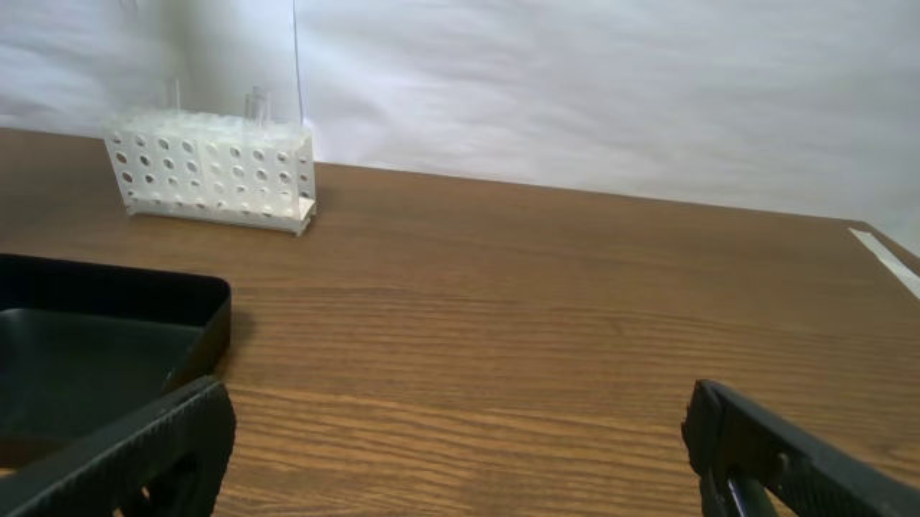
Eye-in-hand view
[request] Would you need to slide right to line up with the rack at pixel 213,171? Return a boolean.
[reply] false
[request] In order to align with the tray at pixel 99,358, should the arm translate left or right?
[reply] left
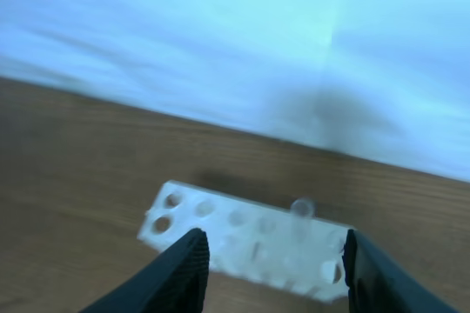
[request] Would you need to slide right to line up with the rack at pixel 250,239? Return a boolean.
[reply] false
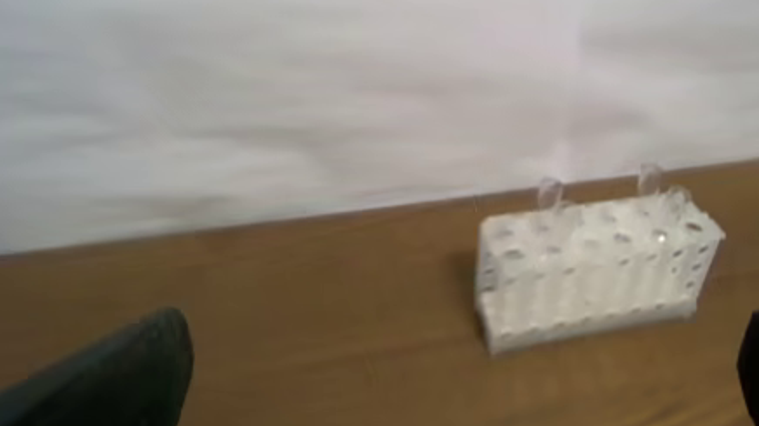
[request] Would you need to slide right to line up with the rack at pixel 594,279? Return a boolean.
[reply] true
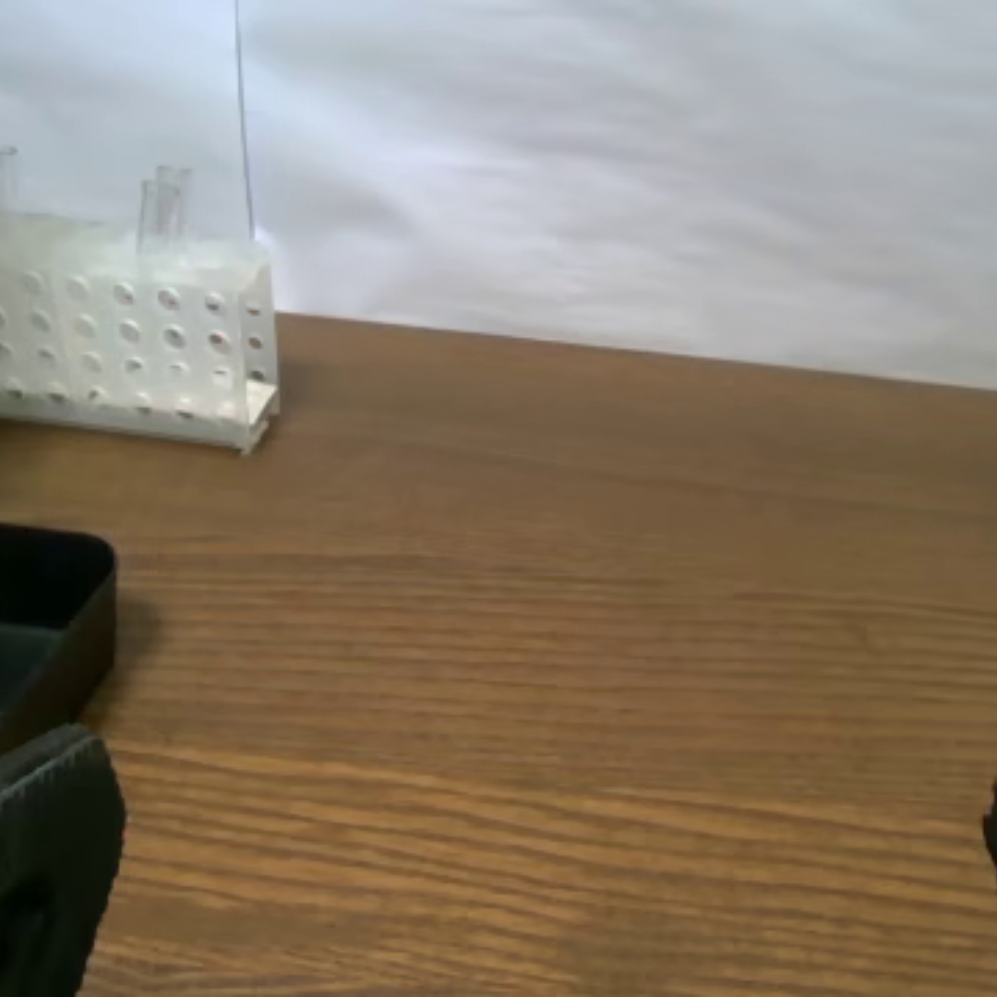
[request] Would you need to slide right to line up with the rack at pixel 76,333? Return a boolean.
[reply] false
